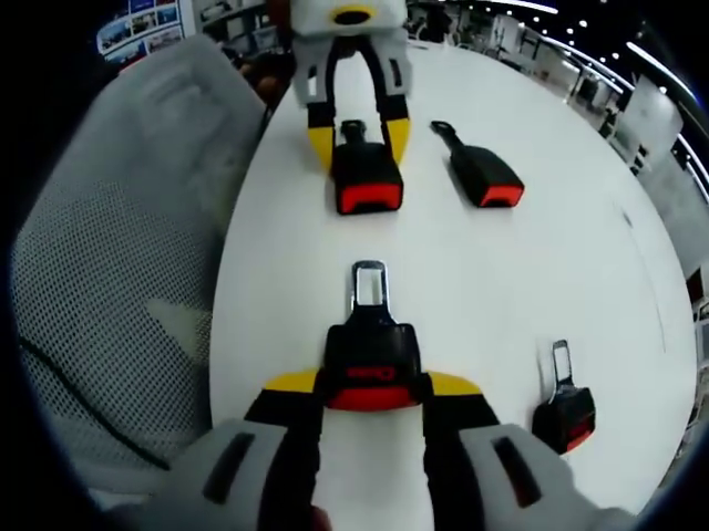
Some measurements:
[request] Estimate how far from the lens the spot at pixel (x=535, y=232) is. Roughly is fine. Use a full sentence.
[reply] From the viewpoint of this photo, the spot at pixel (x=535, y=232) is 0.18 m away.
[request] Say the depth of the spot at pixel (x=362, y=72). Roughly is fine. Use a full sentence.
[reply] As far as I can tell, the spot at pixel (x=362, y=72) is 0.38 m from the camera.
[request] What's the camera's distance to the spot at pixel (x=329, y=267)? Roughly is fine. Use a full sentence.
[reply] The distance from the camera to the spot at pixel (x=329, y=267) is 0.16 m.
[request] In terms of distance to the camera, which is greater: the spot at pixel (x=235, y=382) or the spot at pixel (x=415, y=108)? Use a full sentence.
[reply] Between the spot at pixel (x=235, y=382) and the spot at pixel (x=415, y=108), the greater distance from the camera belongs to the spot at pixel (x=415, y=108).
